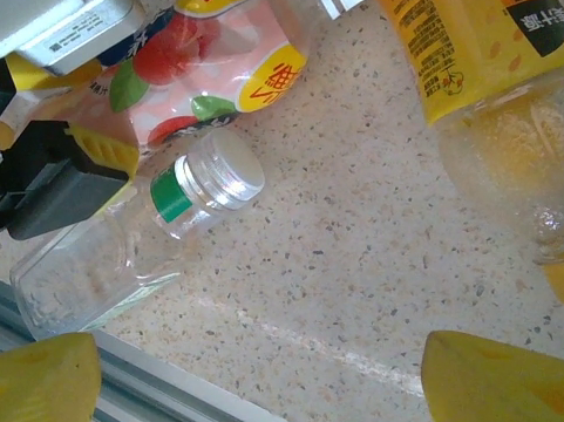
What's the lateral misalignment of the orange bottle near (x=462, y=2) relative to the jaws? (Unit: inches) Reply in plain English. -> Around 2.8 inches right.
By how much should the gripper move forward to bring its tips level with the orange bottle near (x=462, y=2)? (Unit: inches) Reply in plain English. -> Approx. 4.1 inches.
